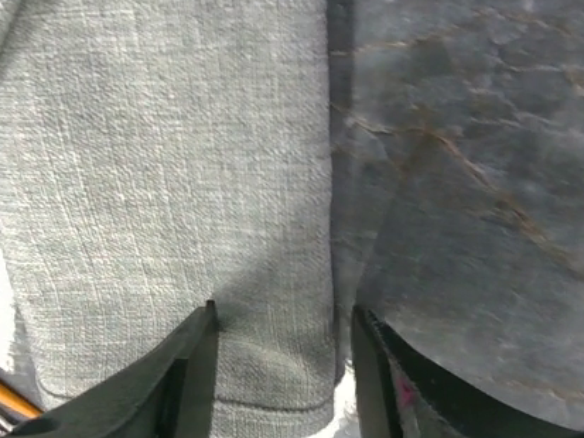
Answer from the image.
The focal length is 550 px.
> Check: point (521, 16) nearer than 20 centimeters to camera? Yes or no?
yes
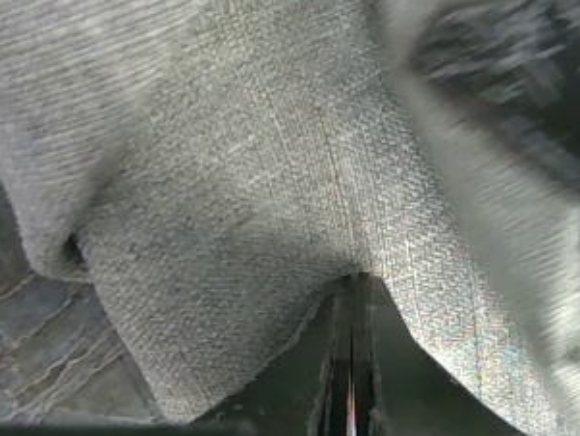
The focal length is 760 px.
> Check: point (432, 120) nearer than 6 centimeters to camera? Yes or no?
no
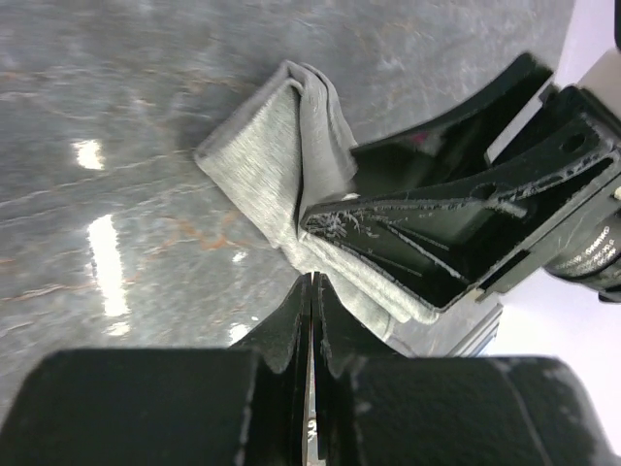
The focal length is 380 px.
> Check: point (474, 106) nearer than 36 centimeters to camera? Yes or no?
yes
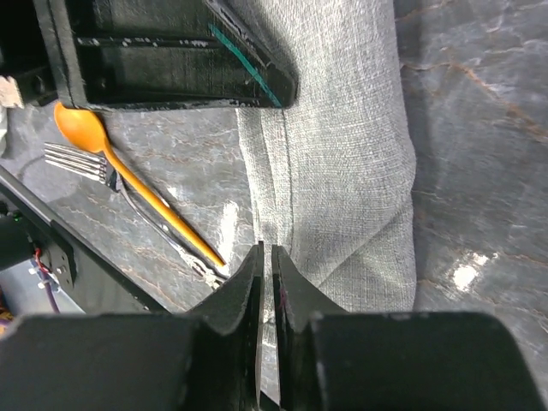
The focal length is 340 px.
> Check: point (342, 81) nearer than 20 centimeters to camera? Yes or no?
yes
